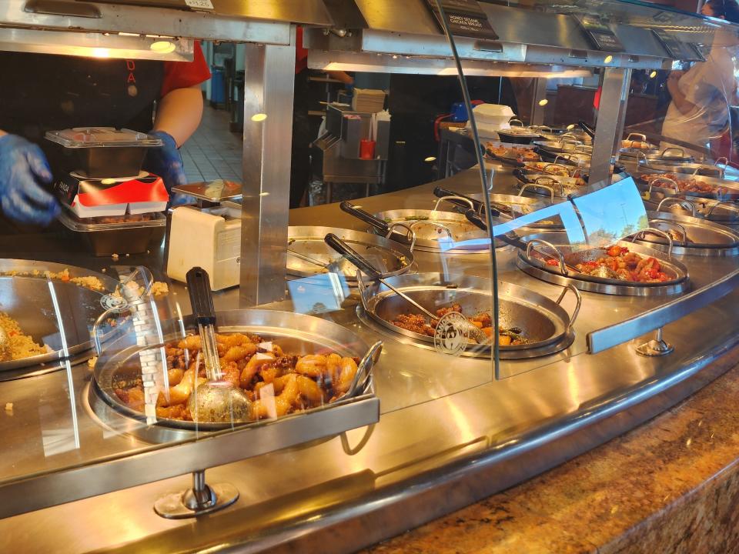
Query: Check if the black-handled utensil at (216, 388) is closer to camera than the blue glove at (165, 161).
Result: yep
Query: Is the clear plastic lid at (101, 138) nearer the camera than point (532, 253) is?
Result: yep
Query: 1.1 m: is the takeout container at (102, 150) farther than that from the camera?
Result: yep
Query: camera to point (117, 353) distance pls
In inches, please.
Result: 61.9 in
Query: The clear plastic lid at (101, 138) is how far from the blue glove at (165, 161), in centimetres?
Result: 42.7 cm
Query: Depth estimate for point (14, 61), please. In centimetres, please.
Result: 245.0 cm
